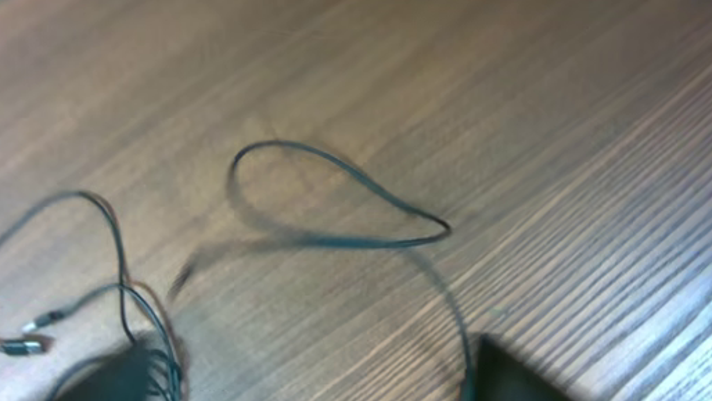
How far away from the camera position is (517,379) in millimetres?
85

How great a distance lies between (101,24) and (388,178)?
32.5cm

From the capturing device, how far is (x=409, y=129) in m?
0.39

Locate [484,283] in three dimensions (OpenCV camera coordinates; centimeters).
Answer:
(9.8, 6.4, 35.9)

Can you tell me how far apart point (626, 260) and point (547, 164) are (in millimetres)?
92

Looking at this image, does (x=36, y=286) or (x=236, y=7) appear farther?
(x=236, y=7)

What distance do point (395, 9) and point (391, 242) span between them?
218 mm

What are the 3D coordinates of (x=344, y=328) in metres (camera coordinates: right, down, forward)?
(-0.010, 0.099, 0.352)

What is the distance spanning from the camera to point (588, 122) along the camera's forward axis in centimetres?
38.8

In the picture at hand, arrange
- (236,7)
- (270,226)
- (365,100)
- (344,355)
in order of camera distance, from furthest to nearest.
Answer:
(236,7), (365,100), (270,226), (344,355)

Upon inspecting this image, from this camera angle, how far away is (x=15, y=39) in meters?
0.42

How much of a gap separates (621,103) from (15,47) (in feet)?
1.87

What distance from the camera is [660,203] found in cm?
37.2

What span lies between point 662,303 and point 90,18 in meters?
0.56

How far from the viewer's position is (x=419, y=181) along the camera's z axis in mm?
379

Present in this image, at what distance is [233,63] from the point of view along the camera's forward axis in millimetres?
410

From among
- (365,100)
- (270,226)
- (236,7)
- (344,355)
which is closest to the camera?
(344,355)

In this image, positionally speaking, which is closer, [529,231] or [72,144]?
[529,231]

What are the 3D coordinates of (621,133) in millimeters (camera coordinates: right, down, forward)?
(217, -55, 385)

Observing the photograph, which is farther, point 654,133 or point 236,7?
point 236,7

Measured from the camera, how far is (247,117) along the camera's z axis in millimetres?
396

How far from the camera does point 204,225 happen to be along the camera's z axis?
1.226 ft

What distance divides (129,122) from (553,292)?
0.39 meters
